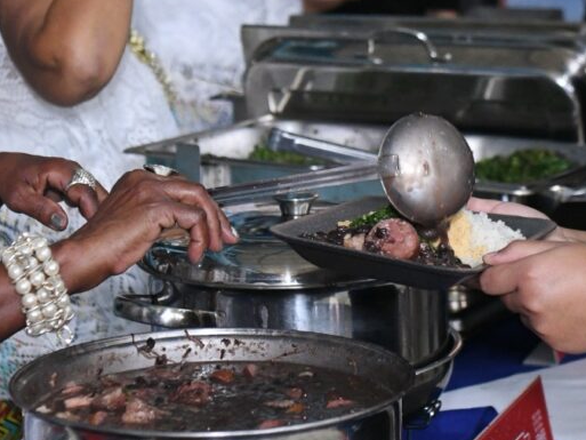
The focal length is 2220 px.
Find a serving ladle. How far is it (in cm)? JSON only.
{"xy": [400, 170], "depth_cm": 204.7}
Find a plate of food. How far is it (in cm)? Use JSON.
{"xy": [403, 244], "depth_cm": 193.8}
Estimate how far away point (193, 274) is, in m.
2.030
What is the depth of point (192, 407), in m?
1.725
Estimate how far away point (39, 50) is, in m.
2.540
